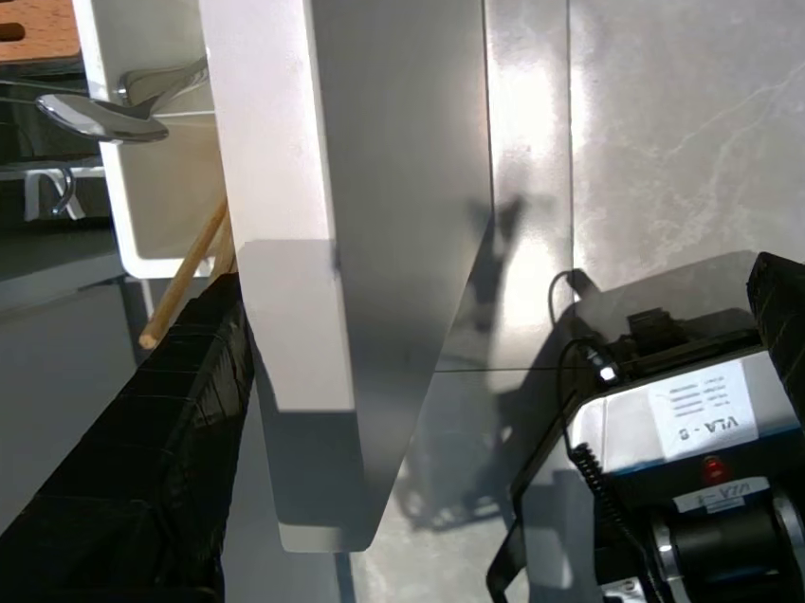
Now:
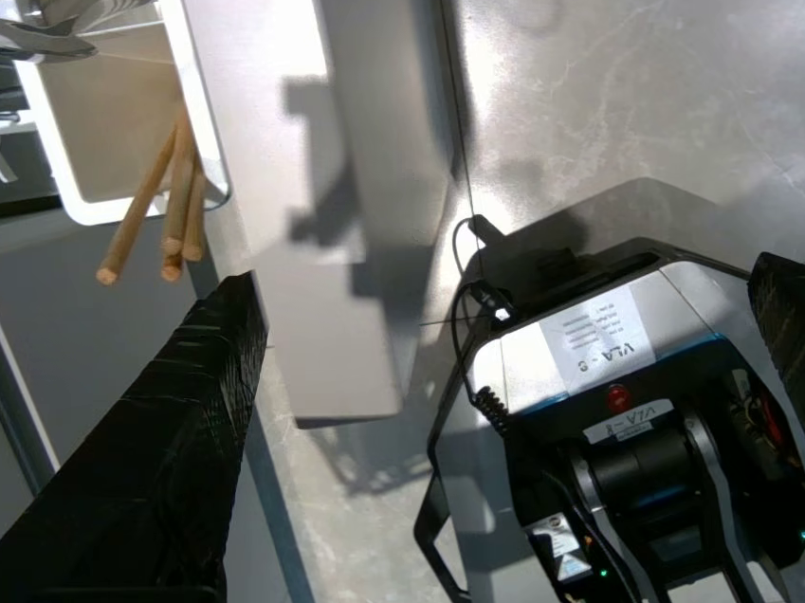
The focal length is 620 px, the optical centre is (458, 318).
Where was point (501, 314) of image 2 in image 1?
[606, 373]
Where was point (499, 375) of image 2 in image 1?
[598, 433]
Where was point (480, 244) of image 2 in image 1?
[575, 297]
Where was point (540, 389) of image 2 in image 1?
[638, 451]
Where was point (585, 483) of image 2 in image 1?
[665, 550]
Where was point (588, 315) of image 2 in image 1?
[696, 384]
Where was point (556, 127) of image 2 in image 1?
[667, 194]
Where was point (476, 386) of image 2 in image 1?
[574, 441]
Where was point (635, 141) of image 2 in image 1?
[744, 215]
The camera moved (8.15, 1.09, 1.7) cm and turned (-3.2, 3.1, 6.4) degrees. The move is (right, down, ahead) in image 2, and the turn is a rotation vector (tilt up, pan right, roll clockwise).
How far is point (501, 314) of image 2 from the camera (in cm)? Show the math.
In image 1: (606, 373)
Lens distortion: small
Without the rotation = (606, 373) rotated by (3.2, -3.1, -6.4) degrees = (574, 323)
Shift in x = 574 - 501 = 73 px
Pixels from centre = 574 - 458 = 116 px
Depth = (focal length * move right - pixels from centre * move ahead) / shift = (620 * 8.15 - 116 * 1.7) / 73 = (5053 - 197.2) / 73 = 4855.8 / 73 = 66.5 cm
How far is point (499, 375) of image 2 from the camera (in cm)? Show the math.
In image 1: (598, 433)
Lens distortion: small
Without the rotation = (598, 433) rotated by (3.2, -3.1, -6.4) degrees = (572, 382)
Shift in x = 572 - 499 = 73 px
Pixels from centre = 572 - 458 = 114 px
Depth = (focal length * move right - pixels from centre * move ahead) / shift = (620 * 8.15 - 114 * 1.7) / 73 = (5053 - 193.8) / 73 = 4859.2 / 73 = 66.6 cm
